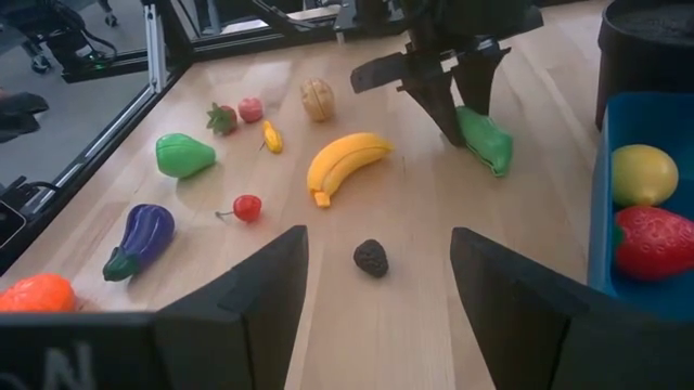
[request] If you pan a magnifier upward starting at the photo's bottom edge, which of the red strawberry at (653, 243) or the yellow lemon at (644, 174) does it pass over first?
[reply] the red strawberry
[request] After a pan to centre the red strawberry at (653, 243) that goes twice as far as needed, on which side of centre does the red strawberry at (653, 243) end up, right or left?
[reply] left
